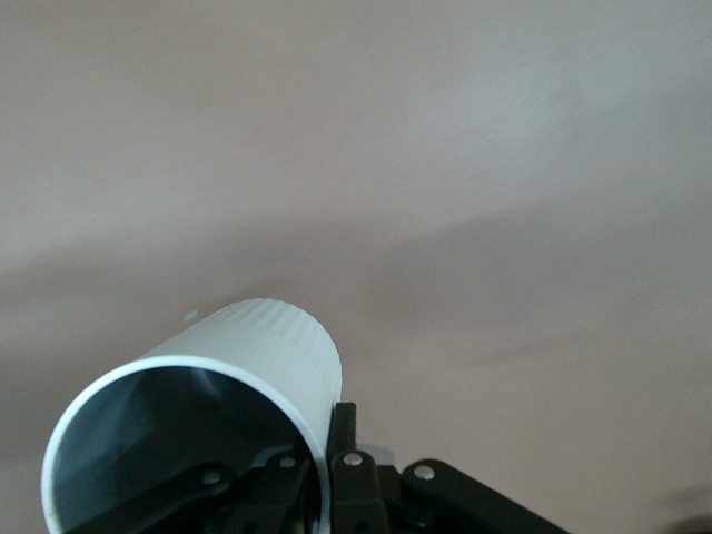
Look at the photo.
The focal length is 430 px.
1. Where in the image do you see the cup, and how far from the camera (in centimeters)?
(213, 389), 20.0 centimetres
2. How far off is the spot at pixel (644, 392) from whoever took this picture (centimeters)?
33.8
3. Where along the depth axis is the spot at pixel (122, 416), counting from the camera (centimeters)?
15.0
